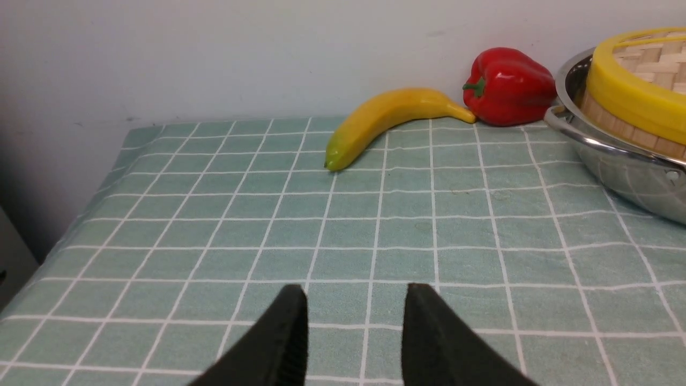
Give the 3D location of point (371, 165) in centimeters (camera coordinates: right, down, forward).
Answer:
(2.4, -3.0, 43.7)

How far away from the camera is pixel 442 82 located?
504 millimetres

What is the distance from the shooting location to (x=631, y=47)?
368 millimetres

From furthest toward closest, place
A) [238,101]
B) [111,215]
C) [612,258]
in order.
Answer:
1. [238,101]
2. [111,215]
3. [612,258]

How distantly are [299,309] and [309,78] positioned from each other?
0.44 metres

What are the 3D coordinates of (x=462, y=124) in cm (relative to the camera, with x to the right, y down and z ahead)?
(11.7, -7.4, 48.3)

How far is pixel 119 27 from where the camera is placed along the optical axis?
1.632ft

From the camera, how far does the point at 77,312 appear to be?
12.56 inches

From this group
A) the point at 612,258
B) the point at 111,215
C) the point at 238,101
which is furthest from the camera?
the point at 238,101

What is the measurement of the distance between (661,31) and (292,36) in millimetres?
327

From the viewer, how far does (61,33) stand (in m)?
0.51

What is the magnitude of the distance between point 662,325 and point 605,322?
2.9 cm

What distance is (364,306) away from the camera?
300mm

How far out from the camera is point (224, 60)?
0.51m

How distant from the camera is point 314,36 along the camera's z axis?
0.49m

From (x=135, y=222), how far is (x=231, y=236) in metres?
0.09

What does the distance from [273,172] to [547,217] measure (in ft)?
0.77

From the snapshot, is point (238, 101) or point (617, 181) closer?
point (617, 181)

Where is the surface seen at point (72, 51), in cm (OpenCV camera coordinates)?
(-29.1, -15.8, 51.9)

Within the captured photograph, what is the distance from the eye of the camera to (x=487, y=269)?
12.42 inches

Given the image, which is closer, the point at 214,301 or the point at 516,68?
the point at 214,301

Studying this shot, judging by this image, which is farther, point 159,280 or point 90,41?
point 90,41

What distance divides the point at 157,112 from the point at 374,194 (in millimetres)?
302
